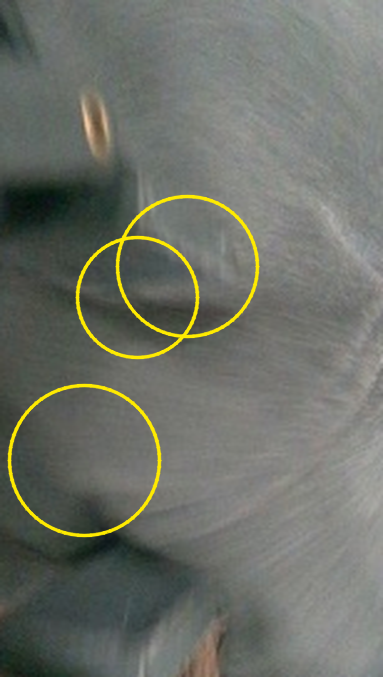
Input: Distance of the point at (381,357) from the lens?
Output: 13 cm.
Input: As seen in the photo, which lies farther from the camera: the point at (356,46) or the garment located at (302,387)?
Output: The point at (356,46).
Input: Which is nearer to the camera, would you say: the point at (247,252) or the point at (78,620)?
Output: The point at (78,620).
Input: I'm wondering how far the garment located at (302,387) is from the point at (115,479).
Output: 5 cm.
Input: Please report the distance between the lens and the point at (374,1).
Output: 16 cm.
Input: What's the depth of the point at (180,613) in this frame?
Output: 9 cm.
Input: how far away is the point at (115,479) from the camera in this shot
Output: 11 cm.
